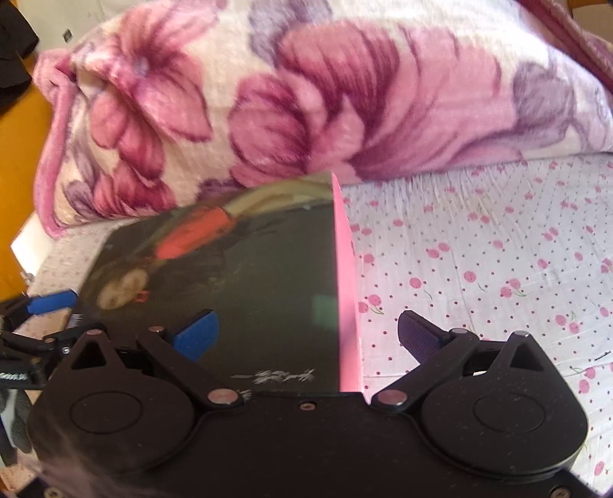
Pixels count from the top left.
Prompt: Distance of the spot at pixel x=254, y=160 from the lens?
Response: About 36.5 centimeters

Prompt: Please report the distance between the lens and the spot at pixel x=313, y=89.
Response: About 29.6 centimeters

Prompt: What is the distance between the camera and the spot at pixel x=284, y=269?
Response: About 18.1 centimeters

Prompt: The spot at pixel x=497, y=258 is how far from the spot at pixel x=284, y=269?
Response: About 22.7 centimeters

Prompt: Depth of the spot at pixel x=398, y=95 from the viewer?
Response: About 28.6 centimeters

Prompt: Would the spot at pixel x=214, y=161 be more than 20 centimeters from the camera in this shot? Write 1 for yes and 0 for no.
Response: 1

